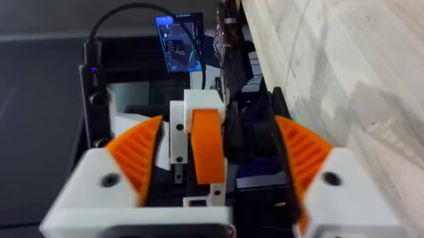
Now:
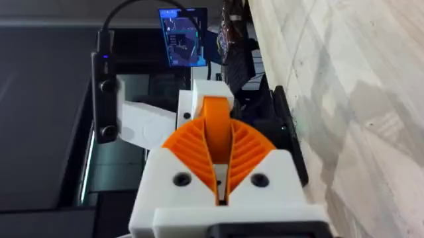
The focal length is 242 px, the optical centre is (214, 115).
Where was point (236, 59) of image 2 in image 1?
[234, 62]
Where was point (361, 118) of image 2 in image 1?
[363, 120]
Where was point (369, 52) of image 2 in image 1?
[366, 48]
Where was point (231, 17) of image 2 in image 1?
[226, 20]
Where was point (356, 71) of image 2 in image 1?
[354, 68]
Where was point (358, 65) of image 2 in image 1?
[356, 63]
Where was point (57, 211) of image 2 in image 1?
hidden
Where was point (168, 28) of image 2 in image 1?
[165, 35]
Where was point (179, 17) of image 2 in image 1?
[175, 23]
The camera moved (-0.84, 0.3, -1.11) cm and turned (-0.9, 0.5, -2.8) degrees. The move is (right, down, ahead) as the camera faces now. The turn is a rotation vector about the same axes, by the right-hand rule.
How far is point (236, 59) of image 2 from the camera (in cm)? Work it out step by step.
Match in image 1: (234, 62)
Lens distortion: small
With the camera's turn undone = (234, 62) rotated by (0.9, -0.5, 2.8) degrees = (235, 59)
Shift in x = 235 - 236 = -1 px, too small to triangulate
Depth by eye ≈ 90.8 cm
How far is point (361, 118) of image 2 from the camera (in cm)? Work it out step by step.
Match in image 1: (363, 120)
Lens distortion: small
With the camera's turn undone = (363, 120) rotated by (0.9, -0.5, 2.8) degrees = (360, 123)
Shift in y = 123 - 118 = 5 px, too small to triangulate
Depth by eye ≈ 25.2 cm
